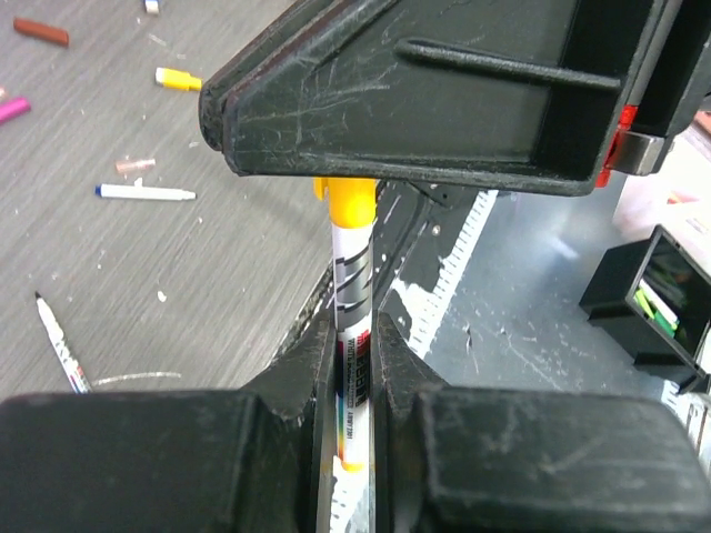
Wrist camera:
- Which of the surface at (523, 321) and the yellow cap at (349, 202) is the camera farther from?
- The surface at (523, 321).
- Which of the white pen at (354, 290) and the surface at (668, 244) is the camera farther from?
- The surface at (668, 244).
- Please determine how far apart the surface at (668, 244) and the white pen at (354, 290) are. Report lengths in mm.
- Approximately 562 millimeters.
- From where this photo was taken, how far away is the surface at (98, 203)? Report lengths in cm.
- Approximately 38.4 centimeters.
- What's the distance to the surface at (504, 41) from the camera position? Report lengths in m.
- Approximately 0.092 meters.
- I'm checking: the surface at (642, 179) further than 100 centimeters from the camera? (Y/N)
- N.
